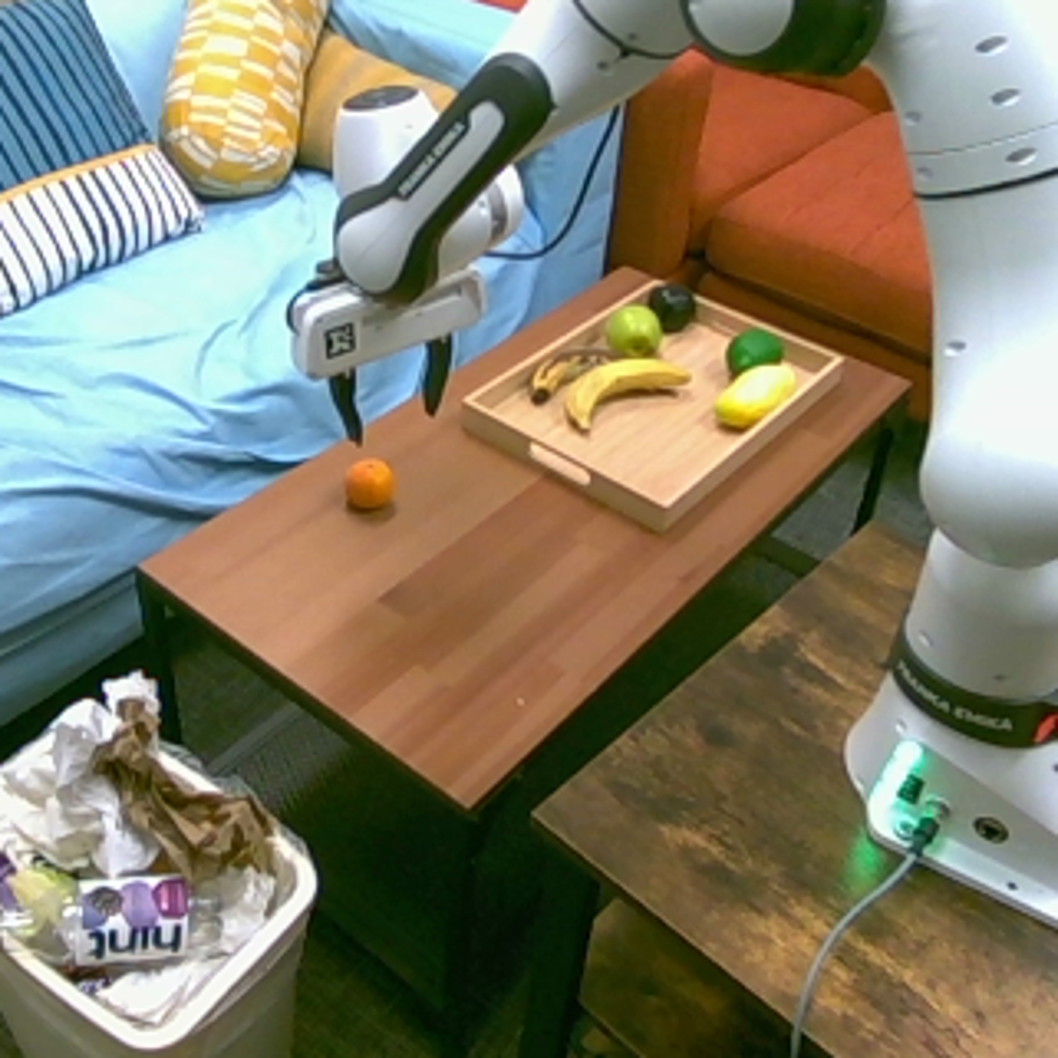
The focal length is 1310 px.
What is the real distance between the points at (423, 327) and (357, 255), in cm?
22.8
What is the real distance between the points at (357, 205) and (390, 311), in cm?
20.9
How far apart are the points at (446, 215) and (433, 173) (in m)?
0.034
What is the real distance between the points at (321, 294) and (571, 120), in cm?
33.6
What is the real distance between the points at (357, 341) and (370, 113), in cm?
22.0
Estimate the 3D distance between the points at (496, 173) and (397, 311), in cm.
29.6
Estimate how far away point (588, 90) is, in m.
0.905
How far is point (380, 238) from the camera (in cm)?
101.3
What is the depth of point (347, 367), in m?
1.222
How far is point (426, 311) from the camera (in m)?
1.239
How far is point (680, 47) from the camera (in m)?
0.892
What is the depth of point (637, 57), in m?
0.887
